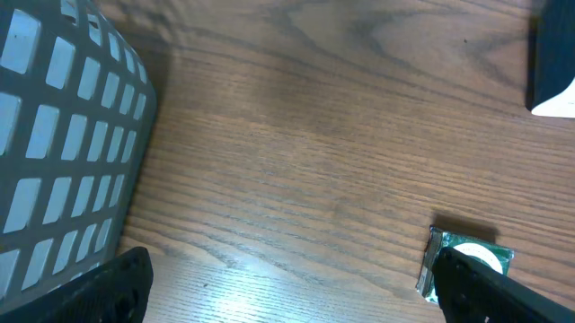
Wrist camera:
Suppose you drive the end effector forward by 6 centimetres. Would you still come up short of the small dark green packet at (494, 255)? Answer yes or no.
yes
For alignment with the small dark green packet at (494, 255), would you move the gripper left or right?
right
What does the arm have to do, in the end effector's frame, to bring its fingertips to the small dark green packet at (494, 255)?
right: 17.6 centimetres; down: 10.9 centimetres; forward: 11.7 centimetres
